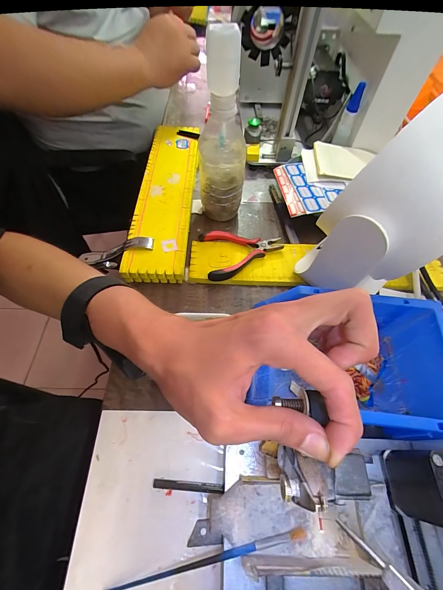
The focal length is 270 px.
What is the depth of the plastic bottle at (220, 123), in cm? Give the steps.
Opposite edges: (223, 23), (222, 221)
Real span parallel to the image plane ≈ 24.5 cm
Apparent span = √((223 − 222)² + (221 − 23)²) = 198 px
Depth = focal length × real span / apparent span = 270 × 24.5 / 198 = 33.4 cm
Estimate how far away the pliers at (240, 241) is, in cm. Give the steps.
Opposite edges: (198, 237), (283, 246)
Real span parallel to the image plane ≈ 11.5 cm
Apparent span = √((283 − 198)² + (246 − 237)²) = 85 px
Depth = focal length × real span / apparent span = 270 × 11.5 / 85 = 36.5 cm
